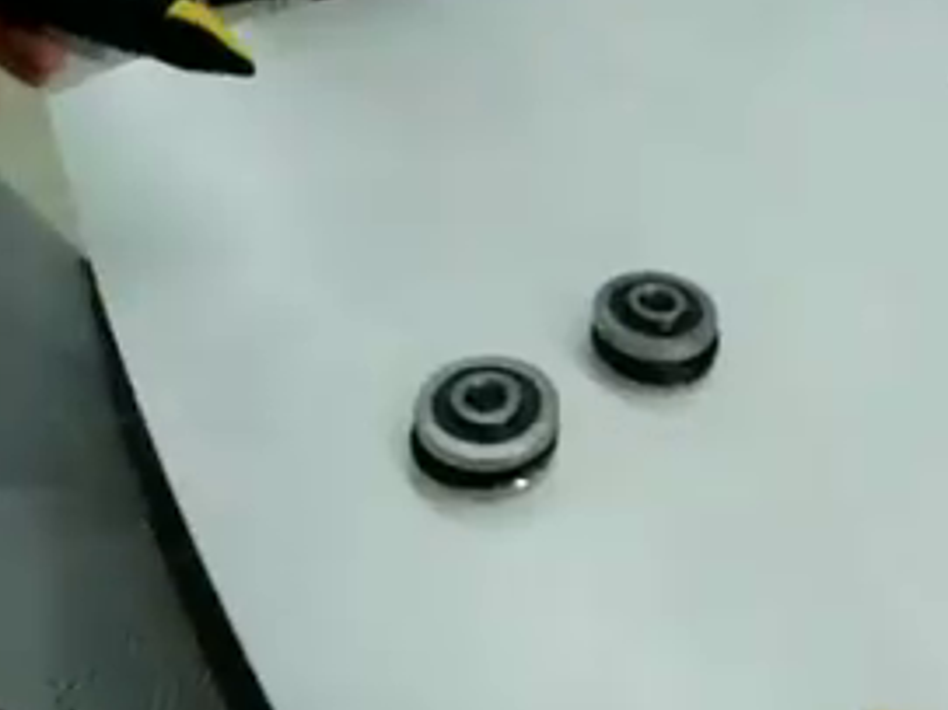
Need depth of the small metal wheel located at (x=484, y=417) from the camera.
A. 48.5 cm B. 13.2 cm C. 20.3 cm D. 31.4 cm
Answer: C
Tell me if the small metal wheel located at (x=484, y=417) would slide into a 3 cm opening without touching the sides.
A. No B. Yes
Answer: A
